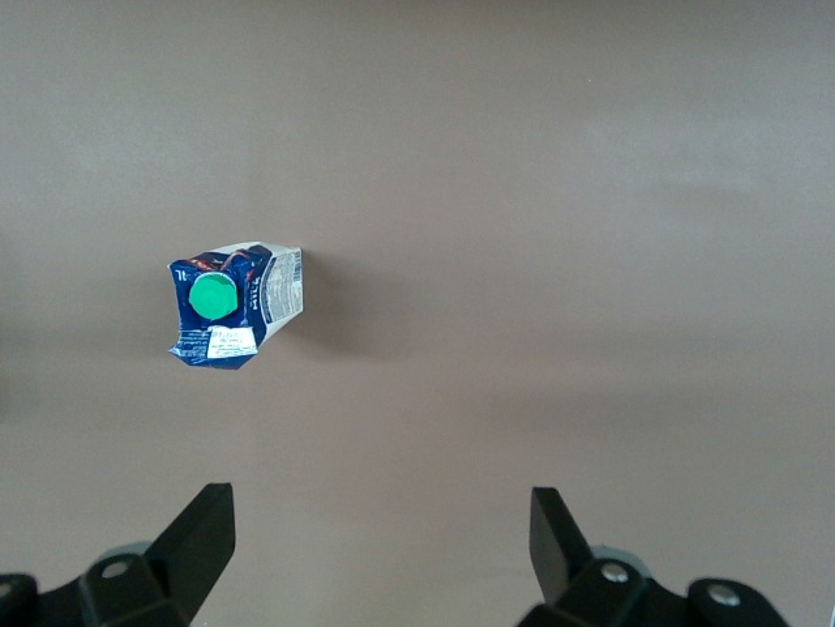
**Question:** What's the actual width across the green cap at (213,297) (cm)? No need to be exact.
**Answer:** 3 centimeters

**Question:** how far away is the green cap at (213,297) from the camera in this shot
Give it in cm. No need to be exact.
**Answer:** 35 centimeters

